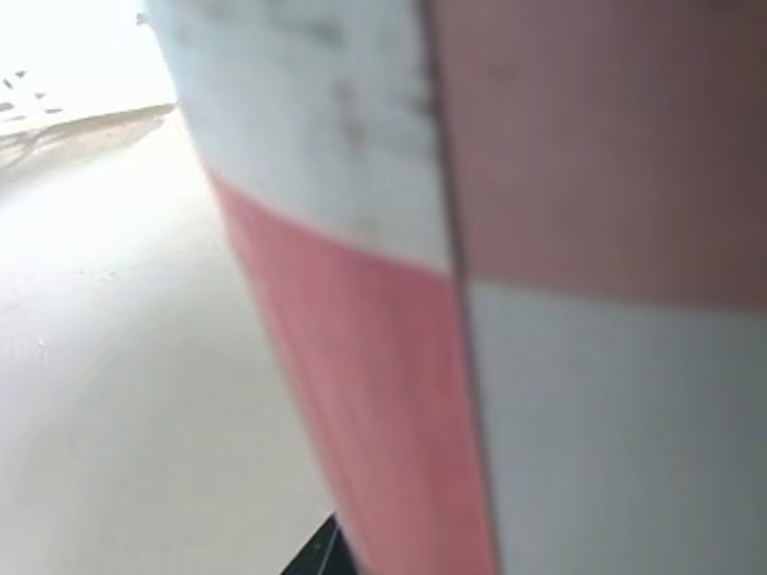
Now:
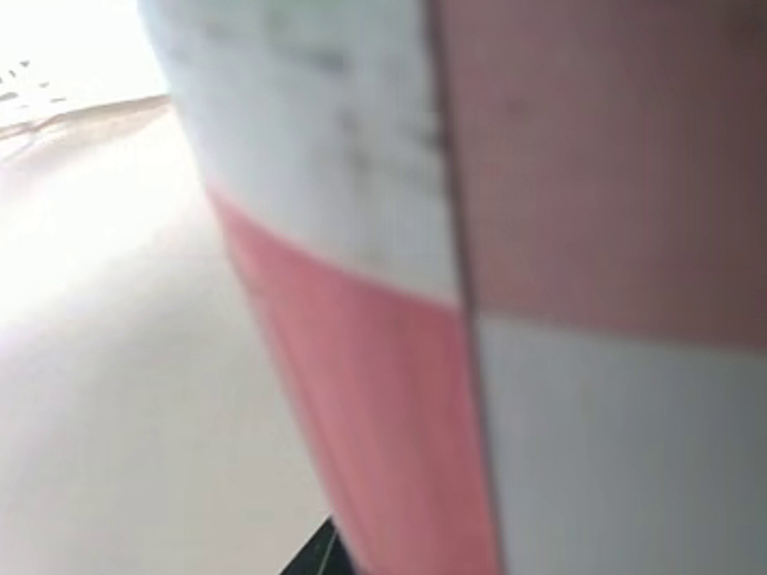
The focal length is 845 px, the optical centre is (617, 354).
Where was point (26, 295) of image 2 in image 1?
[21, 303]
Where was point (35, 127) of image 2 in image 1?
[30, 138]
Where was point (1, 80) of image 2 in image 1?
out of view
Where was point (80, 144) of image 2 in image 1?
[75, 154]
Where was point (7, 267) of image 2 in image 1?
[2, 276]
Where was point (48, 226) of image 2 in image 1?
[43, 235]
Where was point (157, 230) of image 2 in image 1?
[153, 239]
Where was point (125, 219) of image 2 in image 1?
[121, 229]
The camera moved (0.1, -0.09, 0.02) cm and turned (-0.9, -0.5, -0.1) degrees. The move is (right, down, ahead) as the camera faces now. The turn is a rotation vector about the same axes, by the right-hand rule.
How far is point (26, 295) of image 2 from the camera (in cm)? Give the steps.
Same point in image 1: (21, 303)
Lens distortion: too large to triangulate
Depth: about 16.4 cm
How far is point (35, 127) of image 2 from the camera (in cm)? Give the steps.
Same point in image 1: (30, 138)
Lens distortion: too large to triangulate
Depth: about 21.9 cm
